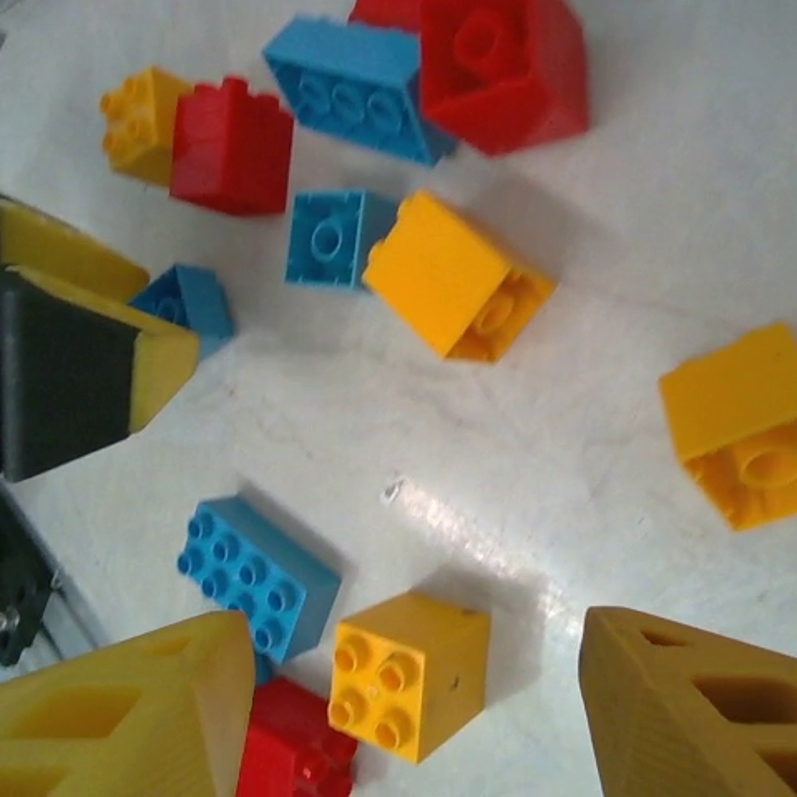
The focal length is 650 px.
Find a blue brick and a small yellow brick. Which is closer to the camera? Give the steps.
Blue brick: at (349, 87), depth ≈ 20.2 cm
Small yellow brick: at (409, 673), depth ≈ 17.7 cm
Comparison: 17.7 < 20.2
Answer: small yellow brick
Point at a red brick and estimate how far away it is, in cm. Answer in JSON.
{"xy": [233, 148], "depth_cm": 23.3}
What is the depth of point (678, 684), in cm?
6.8
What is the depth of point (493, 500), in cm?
20.5
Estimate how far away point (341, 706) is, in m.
0.188
